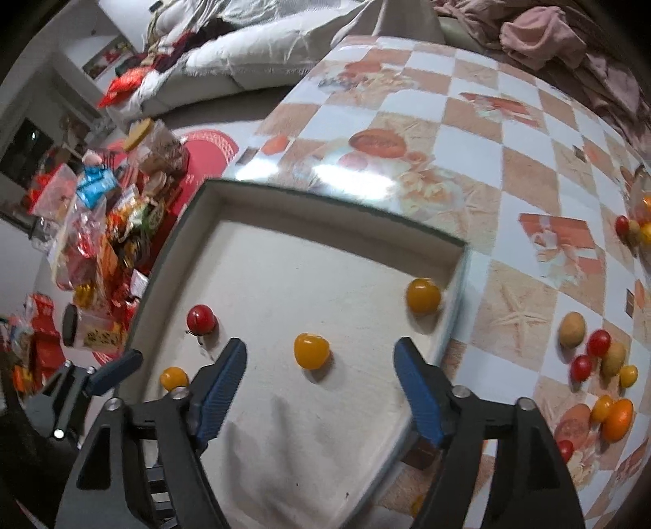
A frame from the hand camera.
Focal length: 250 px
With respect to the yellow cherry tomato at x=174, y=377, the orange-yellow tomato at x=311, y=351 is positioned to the right in the frame.
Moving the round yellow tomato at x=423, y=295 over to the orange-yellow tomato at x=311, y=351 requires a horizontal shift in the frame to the left.
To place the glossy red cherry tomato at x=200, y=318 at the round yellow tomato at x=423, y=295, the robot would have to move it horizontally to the right in the image.
